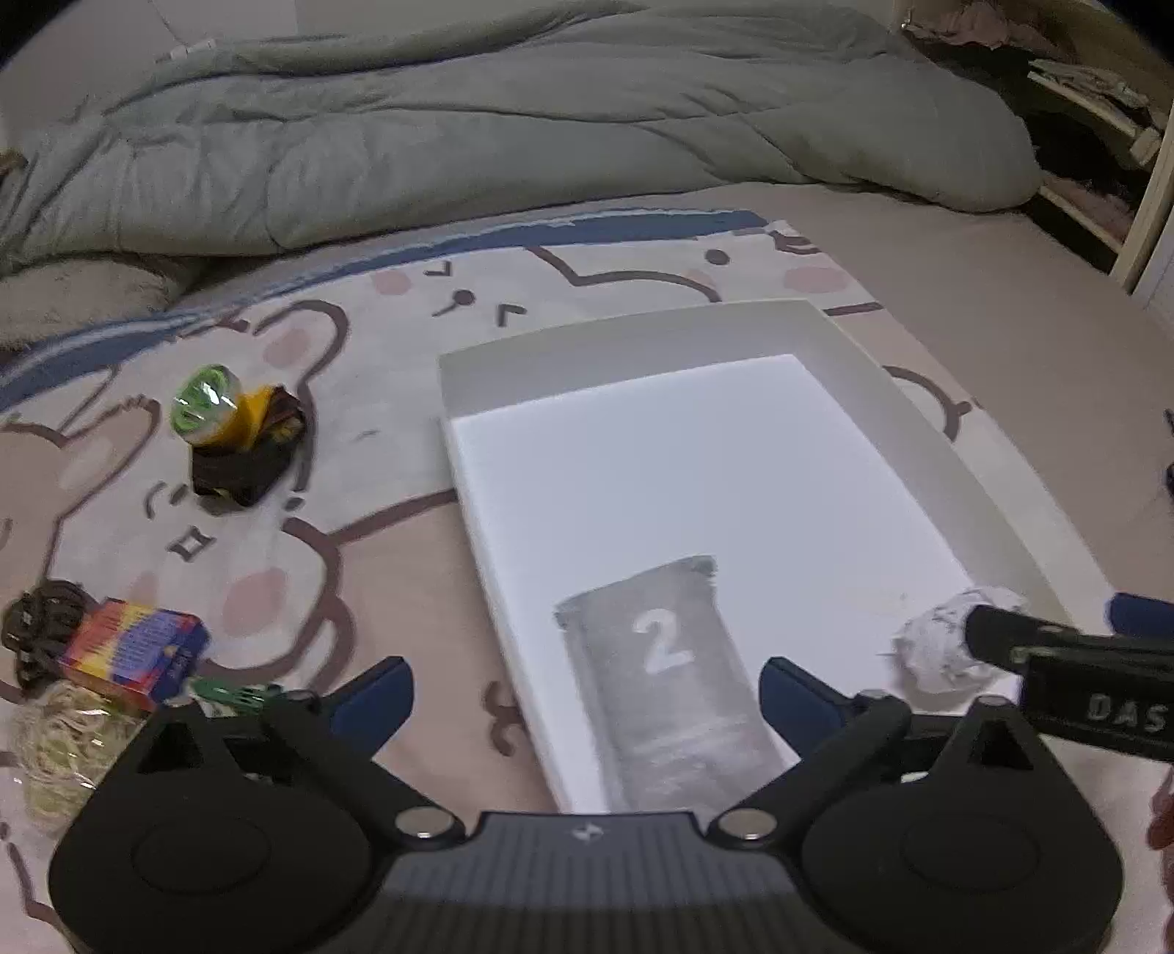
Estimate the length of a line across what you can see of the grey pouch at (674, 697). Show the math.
Real span ≈ 6.9 cm
Endpoints: (592, 726), (746, 674)
Apparent span = √((746 − 592)² + (726 − 674)²) = 163 px
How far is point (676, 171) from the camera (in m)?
0.586
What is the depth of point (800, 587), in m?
0.273
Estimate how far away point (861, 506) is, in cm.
30.6
